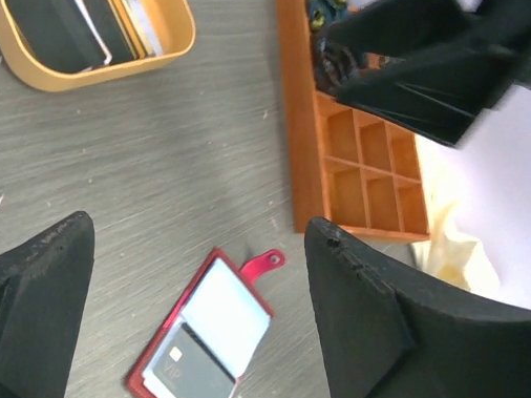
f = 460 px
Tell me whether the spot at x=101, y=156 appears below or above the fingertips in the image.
above
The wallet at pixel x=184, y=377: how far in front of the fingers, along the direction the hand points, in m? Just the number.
0.031
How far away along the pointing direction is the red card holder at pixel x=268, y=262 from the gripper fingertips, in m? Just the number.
0.147
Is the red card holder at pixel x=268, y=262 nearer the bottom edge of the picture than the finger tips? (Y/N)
Y
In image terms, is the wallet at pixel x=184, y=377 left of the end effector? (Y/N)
Y
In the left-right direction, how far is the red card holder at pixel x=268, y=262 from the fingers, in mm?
right 70
